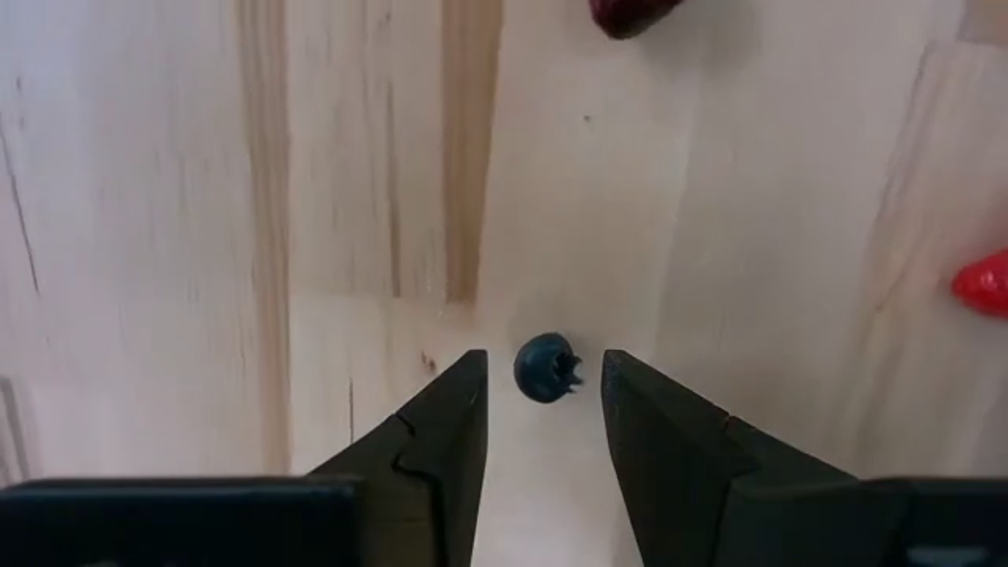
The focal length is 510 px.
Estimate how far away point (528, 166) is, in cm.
11.2
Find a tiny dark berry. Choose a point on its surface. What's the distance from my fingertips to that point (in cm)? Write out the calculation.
Where the fingertips would meet: pixel (554, 377), depth ≈ 11.0 cm
Tiny dark berry: pixel (545, 367), depth ≈ 11.5 cm
Forward = object depth - fingertip depth = 11.5 - 11.0 = 0.5 cm
Right of the fingertips ≈ -0.1 cm
Down from the fingertips ≈ -0.1 cm
Total distance = √(forward² + right² + down²) = √(0.5² + (-0.1)² + (-0.1)²) = 0.5 cm
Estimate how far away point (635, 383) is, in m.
0.087
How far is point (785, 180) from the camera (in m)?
0.114
